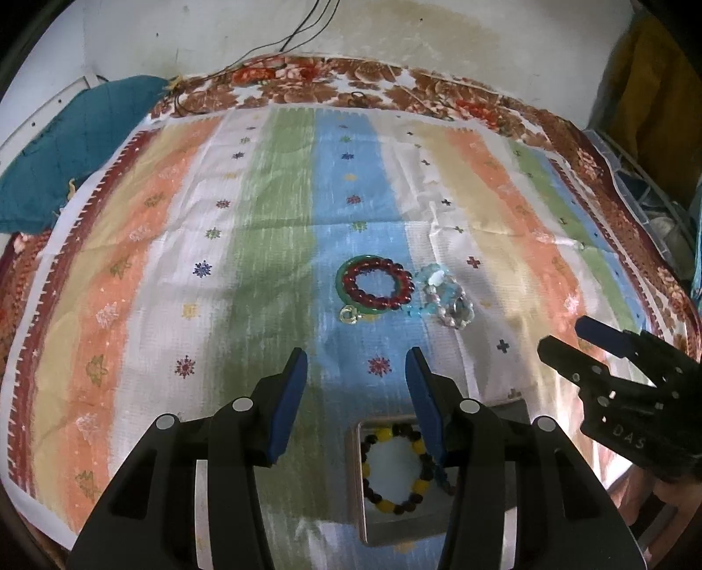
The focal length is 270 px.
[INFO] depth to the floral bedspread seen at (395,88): 62 cm
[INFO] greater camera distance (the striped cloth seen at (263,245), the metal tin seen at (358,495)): The striped cloth
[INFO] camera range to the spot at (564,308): 32 cm
